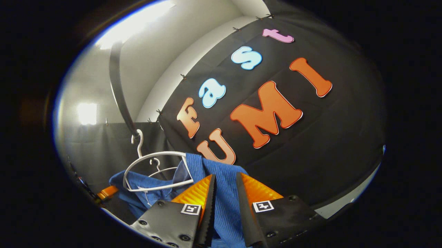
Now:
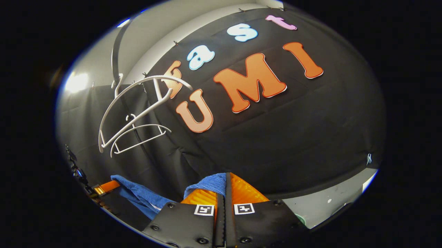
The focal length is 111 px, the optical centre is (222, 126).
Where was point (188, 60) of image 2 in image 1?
[200, 96]
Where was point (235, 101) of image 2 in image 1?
[255, 137]
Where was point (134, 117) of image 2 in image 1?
[156, 159]
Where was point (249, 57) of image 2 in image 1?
[260, 87]
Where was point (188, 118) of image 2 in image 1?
[210, 156]
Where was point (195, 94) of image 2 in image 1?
[214, 134]
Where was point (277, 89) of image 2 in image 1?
[293, 118]
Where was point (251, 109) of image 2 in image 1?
[271, 142]
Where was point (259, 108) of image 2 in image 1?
[279, 140]
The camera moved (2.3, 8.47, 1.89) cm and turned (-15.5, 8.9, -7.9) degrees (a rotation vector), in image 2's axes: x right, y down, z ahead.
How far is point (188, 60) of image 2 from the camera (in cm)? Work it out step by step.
Same point in image 1: (200, 96)
Lens distortion: too large to triangulate
Estimated depth ~ 70.2 cm
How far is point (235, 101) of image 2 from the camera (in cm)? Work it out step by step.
Same point in image 1: (255, 137)
Lens distortion: too large to triangulate
Estimated depth ~ 64.2 cm
